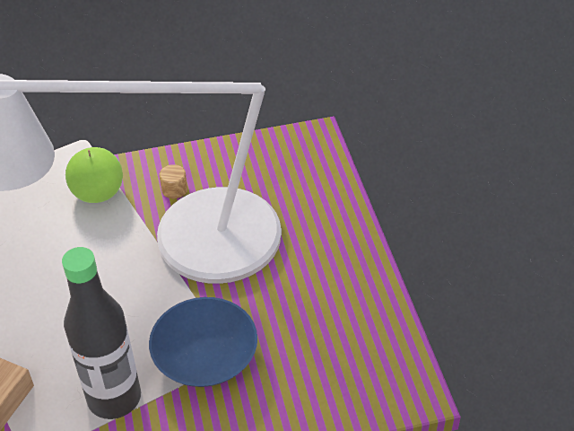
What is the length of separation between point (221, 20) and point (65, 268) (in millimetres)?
2058

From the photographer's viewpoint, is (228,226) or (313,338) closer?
(313,338)

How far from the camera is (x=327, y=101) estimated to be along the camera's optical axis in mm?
2617

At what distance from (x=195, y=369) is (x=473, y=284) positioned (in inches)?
47.40

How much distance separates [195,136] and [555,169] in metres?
0.909

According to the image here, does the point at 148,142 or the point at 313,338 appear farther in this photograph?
the point at 148,142

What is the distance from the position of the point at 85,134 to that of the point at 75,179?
1338 mm

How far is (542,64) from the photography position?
271.0 cm

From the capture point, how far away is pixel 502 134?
99.19 inches

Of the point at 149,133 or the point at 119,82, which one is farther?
the point at 149,133

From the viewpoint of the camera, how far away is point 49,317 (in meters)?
1.157

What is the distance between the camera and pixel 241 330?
1122mm

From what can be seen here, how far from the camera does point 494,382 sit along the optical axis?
201.3 centimetres

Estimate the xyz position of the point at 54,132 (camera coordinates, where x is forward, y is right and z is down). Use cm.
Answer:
(254.8, -60.2, -21.5)

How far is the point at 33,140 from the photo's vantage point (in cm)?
102.7

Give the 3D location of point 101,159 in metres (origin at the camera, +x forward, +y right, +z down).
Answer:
(1.244, -0.234, -0.071)

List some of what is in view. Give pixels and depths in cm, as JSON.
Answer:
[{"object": "bowl", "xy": [203, 341], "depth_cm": 112.5}]

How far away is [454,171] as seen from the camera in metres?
2.431
